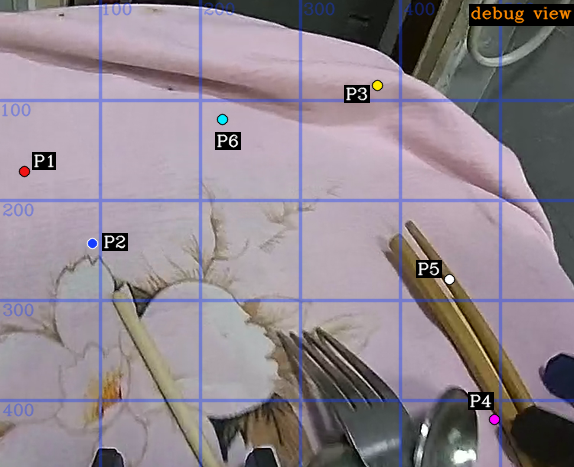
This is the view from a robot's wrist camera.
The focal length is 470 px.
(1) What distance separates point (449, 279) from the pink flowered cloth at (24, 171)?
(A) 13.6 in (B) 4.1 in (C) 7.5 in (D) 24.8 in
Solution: C
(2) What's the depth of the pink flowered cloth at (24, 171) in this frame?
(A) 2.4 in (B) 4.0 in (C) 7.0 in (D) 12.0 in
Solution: C
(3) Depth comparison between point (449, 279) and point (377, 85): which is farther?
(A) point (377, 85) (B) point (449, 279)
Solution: A
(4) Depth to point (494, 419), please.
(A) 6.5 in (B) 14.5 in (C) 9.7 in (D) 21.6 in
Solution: A
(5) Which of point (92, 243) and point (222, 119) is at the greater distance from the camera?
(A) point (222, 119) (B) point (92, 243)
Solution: A
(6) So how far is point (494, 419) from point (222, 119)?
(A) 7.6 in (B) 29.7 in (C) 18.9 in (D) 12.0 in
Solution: A
